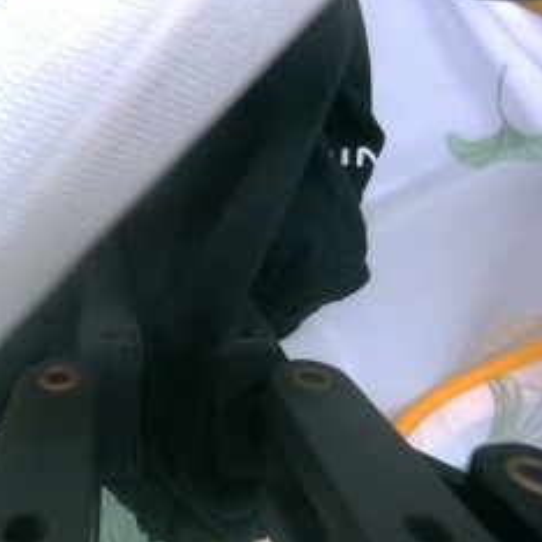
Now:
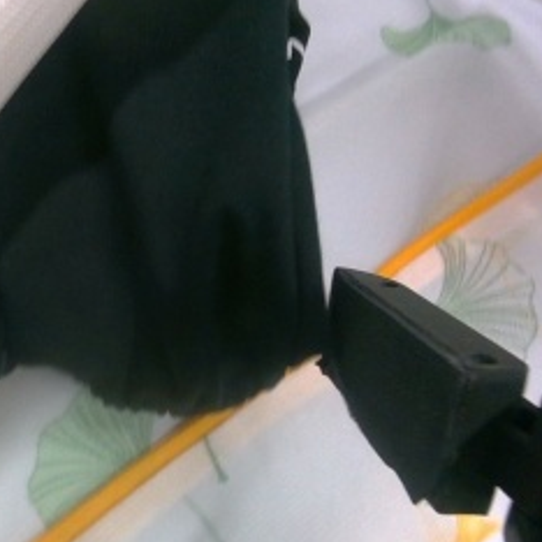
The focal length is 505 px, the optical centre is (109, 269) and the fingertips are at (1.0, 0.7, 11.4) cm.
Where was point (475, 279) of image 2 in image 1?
[530, 429]
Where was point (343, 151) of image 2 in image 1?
[401, 261]
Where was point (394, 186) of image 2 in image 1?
[449, 308]
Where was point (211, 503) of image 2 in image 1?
out of view
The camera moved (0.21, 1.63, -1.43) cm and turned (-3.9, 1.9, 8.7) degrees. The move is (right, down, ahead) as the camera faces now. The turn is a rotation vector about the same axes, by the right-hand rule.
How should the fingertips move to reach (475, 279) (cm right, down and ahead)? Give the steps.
Match in image 1: (530, 429)
Lens distortion: small
With the camera's turn undone = (530, 429) rotated by (3.9, -1.9, -8.7) degrees = (512, 327)
Parallax in y = 327 - 279 = 48 px
Pixels from centre = 327 - 269 = 58 px
Depth = (focal length * move down - pixels from centre * move ahead) / parallax = (505 * 1.63 - 58 * (-1.43)) / 48 = (823.15 - (-82.94)) / 48 = 906.09 / 48 = 18.9 cm
Right of the camera: about 13.9 cm
Down from the camera: about 0.4 cm
From the fingertips = (right, down, depth) - fingertips = (13.9, 0.4, 18.9) - (1.0, 0.7, 11.4) = (12.9, -0.3, 7.5) cm
Between the fingers? no
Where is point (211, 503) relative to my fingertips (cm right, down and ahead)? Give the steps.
Match in image 1: out of view, so can't triangulate
Estimated depth: about 14.5 cm
Right of the camera = (x - centre x) * depth / focal length = (211 - 109) * 14.5 / 505 = 2.9 cm
Down from the camera = (y - centre y) * depth / focal length = (503 - 269) * 14.5 / 505 = 6.7 cm
From the fingertips = (right, down, depth) - fingertips = (2.9, 6.7, 14.5) - (1.0, 0.7, 11.4) = (1.9, 6.0, 3.1) cm
Between the fingers? no
